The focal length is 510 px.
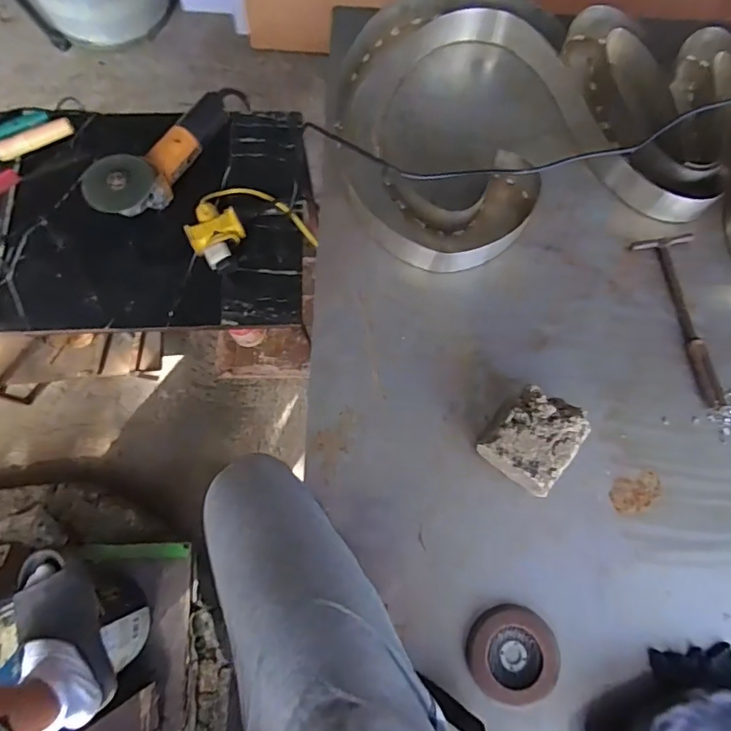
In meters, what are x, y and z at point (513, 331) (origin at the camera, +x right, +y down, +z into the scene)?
(0.183, -0.043, 0.632)

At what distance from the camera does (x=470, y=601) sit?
1.810ft

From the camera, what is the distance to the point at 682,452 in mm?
595

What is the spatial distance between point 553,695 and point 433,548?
183 mm

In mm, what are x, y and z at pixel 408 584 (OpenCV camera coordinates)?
(47, 235, 557)

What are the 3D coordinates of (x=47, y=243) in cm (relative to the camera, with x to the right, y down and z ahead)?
(-52.6, -20.4, 86.1)

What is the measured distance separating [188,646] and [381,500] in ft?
2.617

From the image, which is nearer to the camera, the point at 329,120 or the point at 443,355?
the point at 443,355

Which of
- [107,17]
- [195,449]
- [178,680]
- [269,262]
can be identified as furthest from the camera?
[107,17]

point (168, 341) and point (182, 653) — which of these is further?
point (168, 341)

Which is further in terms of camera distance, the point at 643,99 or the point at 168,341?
the point at 168,341

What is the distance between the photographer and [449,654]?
0.536 m

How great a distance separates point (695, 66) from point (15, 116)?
3.614 feet

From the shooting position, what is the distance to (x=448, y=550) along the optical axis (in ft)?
1.857

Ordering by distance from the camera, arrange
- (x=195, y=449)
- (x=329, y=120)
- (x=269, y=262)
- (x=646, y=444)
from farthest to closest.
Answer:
(x=195, y=449) > (x=269, y=262) > (x=329, y=120) > (x=646, y=444)

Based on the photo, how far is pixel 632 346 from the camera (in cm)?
63.3

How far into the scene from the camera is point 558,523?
0.565 meters

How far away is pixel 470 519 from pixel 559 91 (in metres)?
0.626

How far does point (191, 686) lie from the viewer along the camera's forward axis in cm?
109.9

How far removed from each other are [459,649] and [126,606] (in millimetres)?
803

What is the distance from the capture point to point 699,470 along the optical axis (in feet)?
1.930

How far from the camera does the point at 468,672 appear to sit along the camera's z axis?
53.1cm

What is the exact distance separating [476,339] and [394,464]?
7.18 inches
